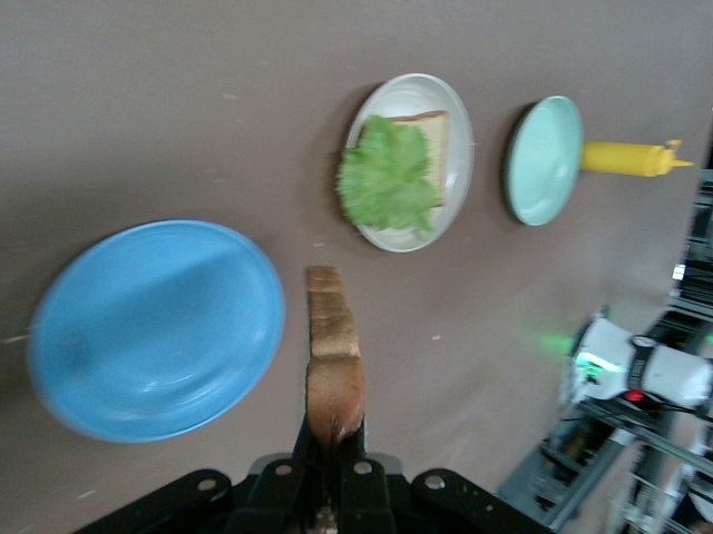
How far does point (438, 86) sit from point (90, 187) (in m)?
0.374

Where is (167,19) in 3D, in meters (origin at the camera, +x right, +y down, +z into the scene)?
(-0.146, -0.191, 0.323)

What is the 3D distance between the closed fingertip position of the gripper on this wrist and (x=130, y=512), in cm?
7.9

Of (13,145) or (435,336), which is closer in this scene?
(13,145)

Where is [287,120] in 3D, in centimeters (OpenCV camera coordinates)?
(-6.8, -14.4, 40.9)

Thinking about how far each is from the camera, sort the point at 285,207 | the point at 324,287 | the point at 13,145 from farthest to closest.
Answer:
the point at 285,207 > the point at 13,145 > the point at 324,287

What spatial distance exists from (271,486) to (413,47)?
1.609ft

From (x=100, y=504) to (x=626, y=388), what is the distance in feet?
3.469

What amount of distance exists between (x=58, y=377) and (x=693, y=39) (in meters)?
1.349

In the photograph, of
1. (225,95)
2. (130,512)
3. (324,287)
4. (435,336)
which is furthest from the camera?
(435,336)

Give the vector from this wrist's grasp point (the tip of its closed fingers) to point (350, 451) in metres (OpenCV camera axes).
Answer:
(0.007, -0.008, -0.035)

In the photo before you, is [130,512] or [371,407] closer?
[130,512]

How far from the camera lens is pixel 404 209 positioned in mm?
477

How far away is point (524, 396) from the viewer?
921 millimetres

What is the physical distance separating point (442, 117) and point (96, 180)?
1.220 feet

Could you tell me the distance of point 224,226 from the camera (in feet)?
1.300

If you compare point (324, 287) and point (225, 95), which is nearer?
point (324, 287)

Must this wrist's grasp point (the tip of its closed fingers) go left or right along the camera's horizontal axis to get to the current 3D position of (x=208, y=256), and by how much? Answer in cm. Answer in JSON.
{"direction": "left", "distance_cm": 12.5}

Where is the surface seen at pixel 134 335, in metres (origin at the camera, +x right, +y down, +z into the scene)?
(-0.192, 0.054, 0.364)

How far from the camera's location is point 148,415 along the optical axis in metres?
0.385

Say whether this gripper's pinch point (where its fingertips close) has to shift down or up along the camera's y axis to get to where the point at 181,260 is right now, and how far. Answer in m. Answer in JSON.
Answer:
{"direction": "up", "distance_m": 0.072}

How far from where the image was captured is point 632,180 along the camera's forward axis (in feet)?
3.249

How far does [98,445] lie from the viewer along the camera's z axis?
37.5 centimetres

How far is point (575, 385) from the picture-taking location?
110.1 centimetres

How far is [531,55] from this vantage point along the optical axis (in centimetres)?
61.9

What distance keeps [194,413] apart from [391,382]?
28.9 cm

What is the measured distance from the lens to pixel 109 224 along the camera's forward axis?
335mm
